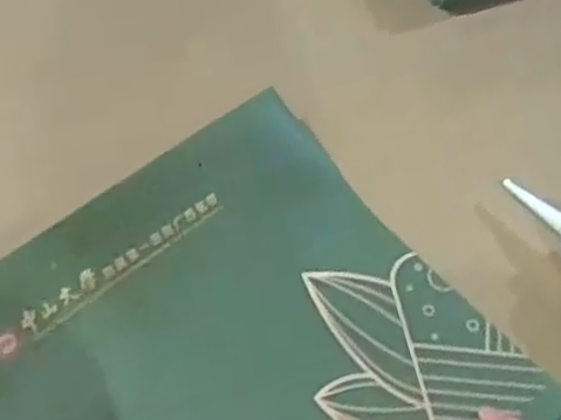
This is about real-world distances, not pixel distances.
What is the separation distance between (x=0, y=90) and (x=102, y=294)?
22.2 centimetres

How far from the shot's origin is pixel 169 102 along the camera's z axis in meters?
0.629

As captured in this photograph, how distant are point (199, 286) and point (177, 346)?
0.128ft

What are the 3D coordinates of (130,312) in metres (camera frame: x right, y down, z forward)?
(-0.088, 0.060, 0.500)

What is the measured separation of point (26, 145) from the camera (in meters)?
0.604

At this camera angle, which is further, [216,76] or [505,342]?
[216,76]

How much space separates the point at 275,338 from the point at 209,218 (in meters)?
0.086

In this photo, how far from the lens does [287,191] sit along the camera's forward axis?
1.786 ft

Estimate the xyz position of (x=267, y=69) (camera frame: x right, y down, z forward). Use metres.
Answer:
(-0.010, -0.110, 0.631)

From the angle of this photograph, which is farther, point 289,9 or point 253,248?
point 289,9

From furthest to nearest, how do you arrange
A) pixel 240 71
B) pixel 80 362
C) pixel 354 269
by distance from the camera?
1. pixel 240 71
2. pixel 354 269
3. pixel 80 362

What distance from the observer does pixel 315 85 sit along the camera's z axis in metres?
0.621

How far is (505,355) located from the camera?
499 millimetres

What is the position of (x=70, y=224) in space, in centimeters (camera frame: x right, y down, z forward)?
(-12.2, 0.7, 49.0)

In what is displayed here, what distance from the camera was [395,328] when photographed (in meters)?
0.511

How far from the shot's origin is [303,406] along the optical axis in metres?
0.498

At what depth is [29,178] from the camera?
0.581m

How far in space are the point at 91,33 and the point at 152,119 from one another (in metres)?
0.097

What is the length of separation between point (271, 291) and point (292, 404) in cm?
6.9

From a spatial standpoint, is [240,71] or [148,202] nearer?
[148,202]

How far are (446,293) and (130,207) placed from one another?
206 millimetres

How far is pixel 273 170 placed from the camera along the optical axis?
0.546 meters

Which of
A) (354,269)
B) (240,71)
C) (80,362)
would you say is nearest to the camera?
(80,362)
